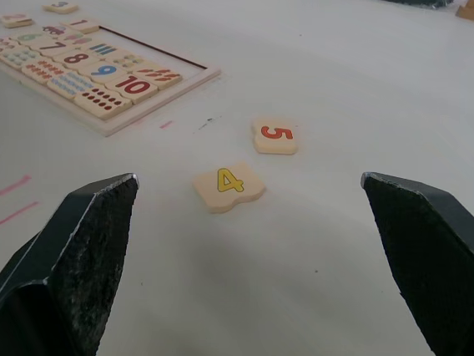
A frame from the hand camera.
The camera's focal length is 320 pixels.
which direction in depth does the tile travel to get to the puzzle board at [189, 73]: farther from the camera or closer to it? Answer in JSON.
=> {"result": "farther"}
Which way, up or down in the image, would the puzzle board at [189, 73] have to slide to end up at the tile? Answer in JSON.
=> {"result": "down"}
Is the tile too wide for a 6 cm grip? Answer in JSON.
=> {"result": false}
